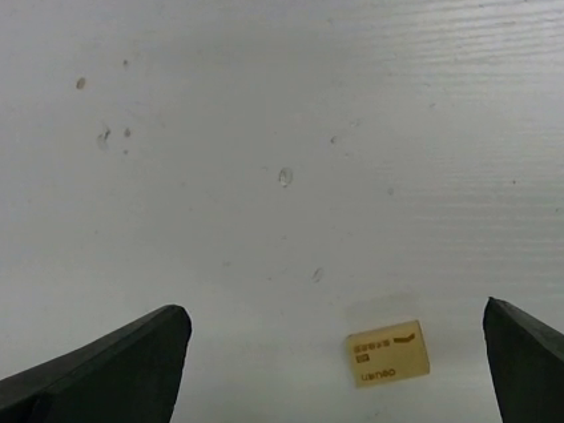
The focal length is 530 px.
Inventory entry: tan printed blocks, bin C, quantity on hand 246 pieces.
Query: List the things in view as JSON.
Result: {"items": ["small tan block with dark printing", "pale worn surface", "two dark gripper fingers"]}
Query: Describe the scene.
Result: A small tan block with dark printing sits on a pale, worn surface marked with scattered chips and specks. Two dark gripper fingers reach in from the lower left and lower right corners.
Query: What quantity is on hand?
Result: 246 pieces
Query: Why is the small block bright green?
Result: The small block isn't green; it's tan with dark printing on it.
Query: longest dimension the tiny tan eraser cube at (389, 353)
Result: Approx. 0.033 m.
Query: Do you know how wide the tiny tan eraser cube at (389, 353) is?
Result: Approx. 0.023 m.
